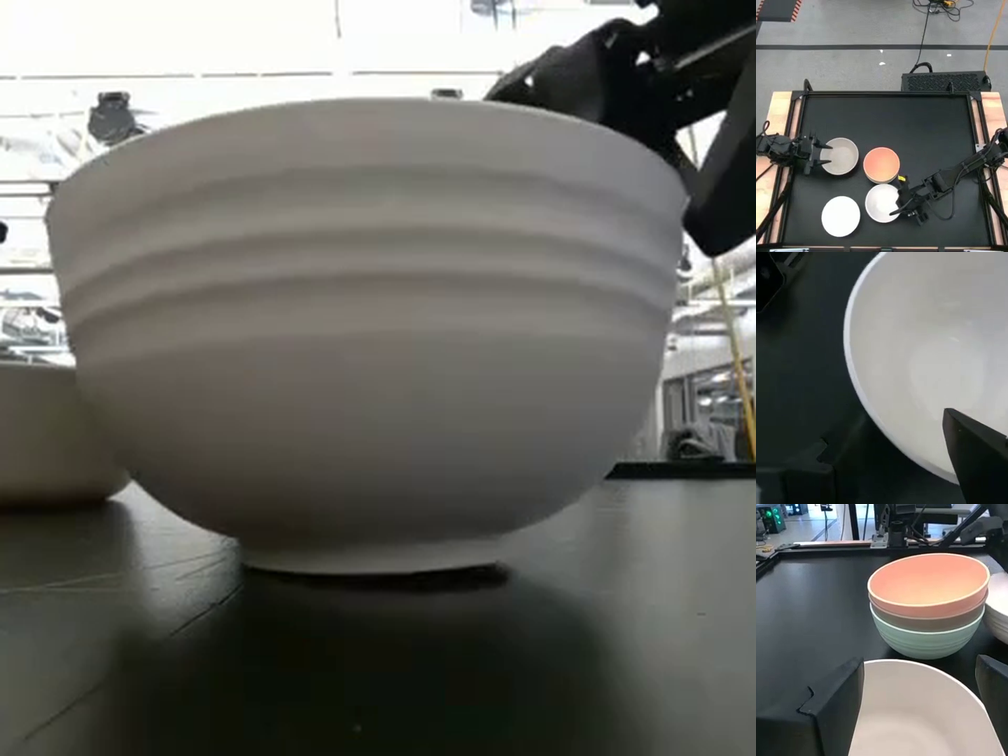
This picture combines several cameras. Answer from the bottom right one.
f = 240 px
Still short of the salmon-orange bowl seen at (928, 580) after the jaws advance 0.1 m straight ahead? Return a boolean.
true
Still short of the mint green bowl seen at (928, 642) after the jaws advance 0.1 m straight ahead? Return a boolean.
true
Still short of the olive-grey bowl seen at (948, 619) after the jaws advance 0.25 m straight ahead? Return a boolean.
false
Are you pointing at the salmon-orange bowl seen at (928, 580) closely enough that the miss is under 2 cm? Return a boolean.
false
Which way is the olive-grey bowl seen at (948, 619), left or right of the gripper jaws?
right
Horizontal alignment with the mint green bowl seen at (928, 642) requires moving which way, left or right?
right
